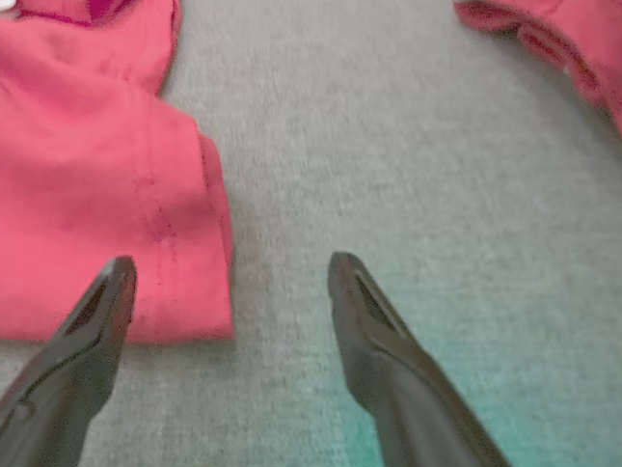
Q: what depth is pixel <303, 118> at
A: 166 millimetres.
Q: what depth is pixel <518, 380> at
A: 113 millimetres.
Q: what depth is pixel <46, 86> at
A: 144 millimetres.
